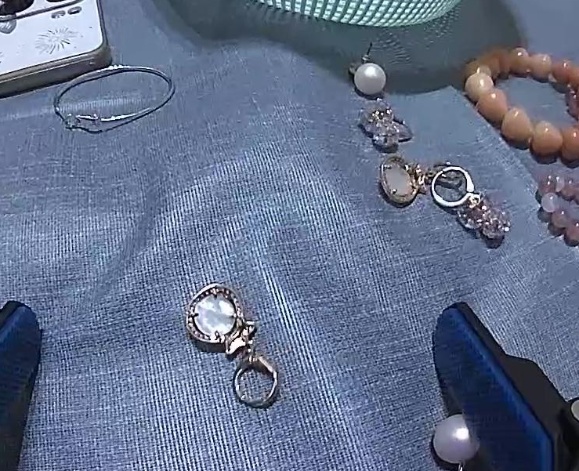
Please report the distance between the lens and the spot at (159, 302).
~0.110 meters
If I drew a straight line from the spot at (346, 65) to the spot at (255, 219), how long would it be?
~0.088 meters
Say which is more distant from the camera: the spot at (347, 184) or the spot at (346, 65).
the spot at (346, 65)
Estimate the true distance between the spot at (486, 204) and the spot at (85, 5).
~0.191 meters
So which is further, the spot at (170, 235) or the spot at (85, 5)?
the spot at (85, 5)
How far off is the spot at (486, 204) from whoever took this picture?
~0.138 meters
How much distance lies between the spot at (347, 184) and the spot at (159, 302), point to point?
~0.063 meters
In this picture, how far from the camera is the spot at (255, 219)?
~0.127 meters
